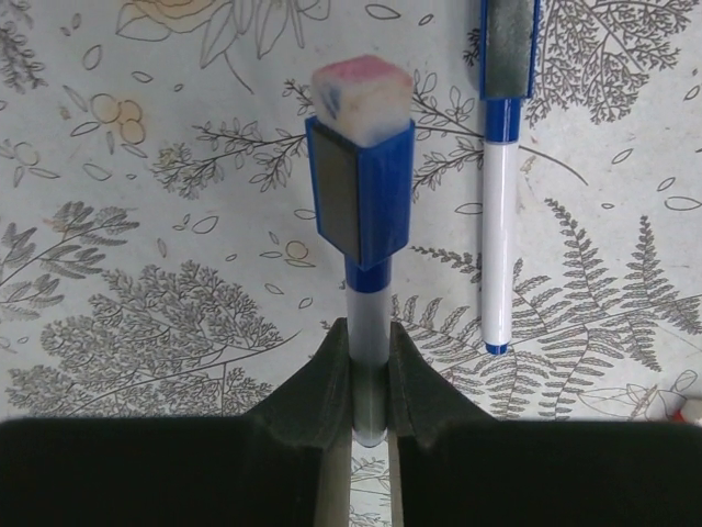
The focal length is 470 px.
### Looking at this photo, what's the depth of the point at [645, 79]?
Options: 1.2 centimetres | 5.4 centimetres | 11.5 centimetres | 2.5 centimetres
11.5 centimetres

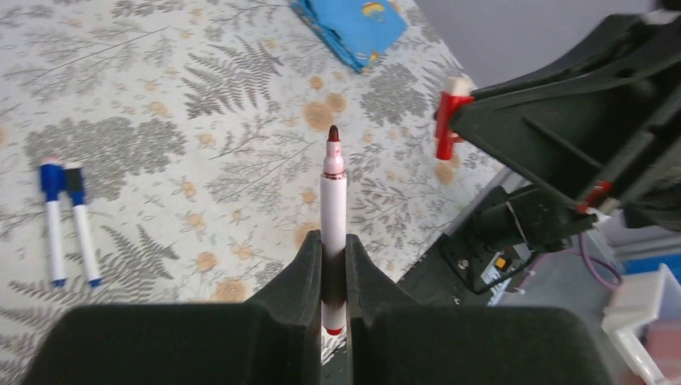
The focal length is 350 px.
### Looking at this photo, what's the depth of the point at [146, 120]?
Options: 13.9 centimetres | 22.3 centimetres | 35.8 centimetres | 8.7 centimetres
35.8 centimetres

